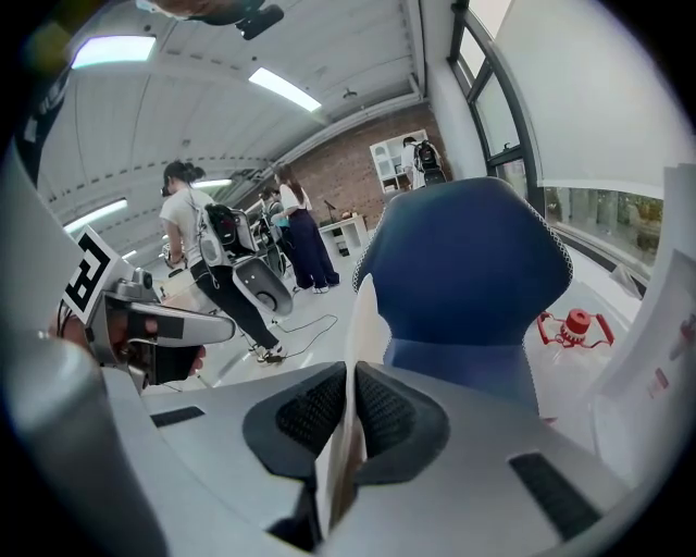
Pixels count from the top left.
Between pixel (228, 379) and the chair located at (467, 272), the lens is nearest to the chair located at (467, 272).
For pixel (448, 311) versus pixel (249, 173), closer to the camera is pixel (448, 311).
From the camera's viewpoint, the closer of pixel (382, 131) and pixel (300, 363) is pixel (300, 363).
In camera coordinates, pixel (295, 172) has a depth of 3.54 m.
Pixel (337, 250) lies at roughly 3.86 m from the camera.
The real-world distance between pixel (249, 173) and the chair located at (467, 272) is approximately 5.20 m.
